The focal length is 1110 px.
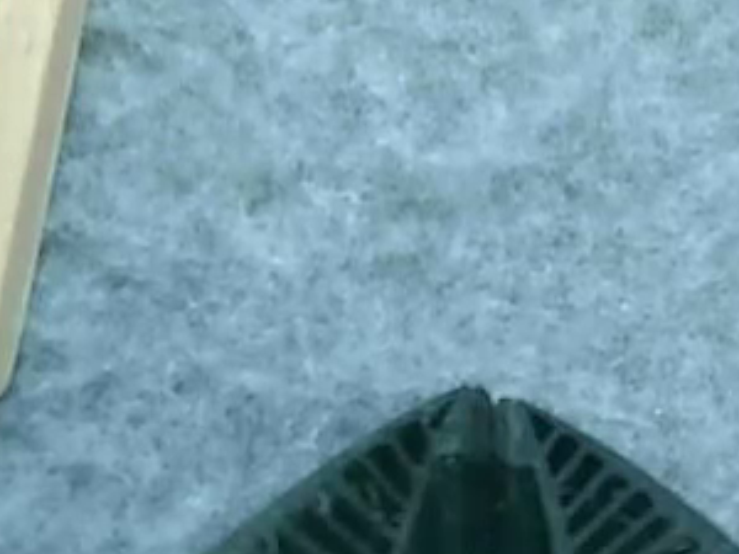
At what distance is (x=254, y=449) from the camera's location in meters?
0.150

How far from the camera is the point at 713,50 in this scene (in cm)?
15.6

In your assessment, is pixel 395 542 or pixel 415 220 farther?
pixel 415 220

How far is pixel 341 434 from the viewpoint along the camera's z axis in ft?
0.489

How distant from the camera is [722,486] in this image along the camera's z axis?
14.3 centimetres

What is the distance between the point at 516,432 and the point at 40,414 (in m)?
0.067

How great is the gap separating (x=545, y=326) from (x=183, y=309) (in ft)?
0.158

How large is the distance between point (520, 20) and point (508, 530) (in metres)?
0.078

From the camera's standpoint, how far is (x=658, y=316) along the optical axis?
14.8 centimetres

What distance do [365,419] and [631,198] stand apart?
47 mm

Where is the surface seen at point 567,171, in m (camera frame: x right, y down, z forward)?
(0.028, -0.015, 0.154)

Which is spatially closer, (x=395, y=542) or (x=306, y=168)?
(x=395, y=542)

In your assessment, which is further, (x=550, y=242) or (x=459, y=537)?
(x=550, y=242)

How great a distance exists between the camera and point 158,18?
0.540 ft

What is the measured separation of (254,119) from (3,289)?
1.52 inches

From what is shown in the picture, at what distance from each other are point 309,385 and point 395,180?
1.19 inches

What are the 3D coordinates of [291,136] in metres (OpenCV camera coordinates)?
(-0.011, -0.020, 0.159)

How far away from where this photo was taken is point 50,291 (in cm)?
15.7

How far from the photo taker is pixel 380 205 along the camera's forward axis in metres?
0.155

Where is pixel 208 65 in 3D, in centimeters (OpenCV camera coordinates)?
(-2.3, -3.0, 16.2)

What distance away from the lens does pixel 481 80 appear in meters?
0.158
